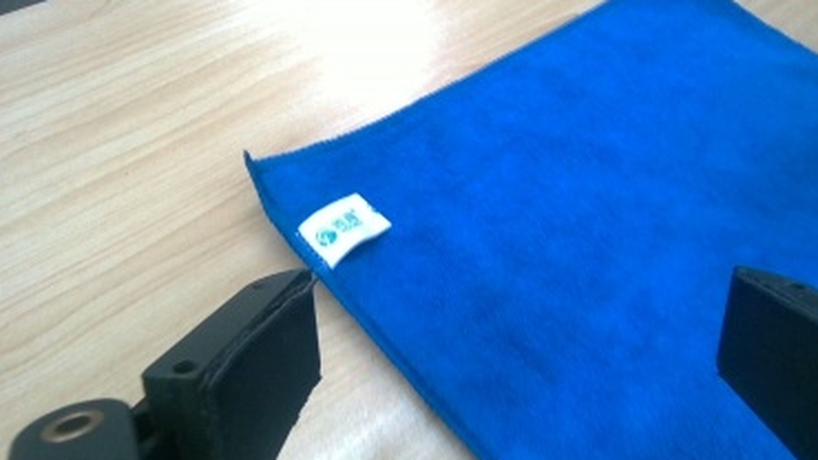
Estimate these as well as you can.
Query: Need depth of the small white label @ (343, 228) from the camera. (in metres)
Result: Approx. 0.186 m
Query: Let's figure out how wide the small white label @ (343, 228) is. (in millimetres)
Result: Approx. 21 mm
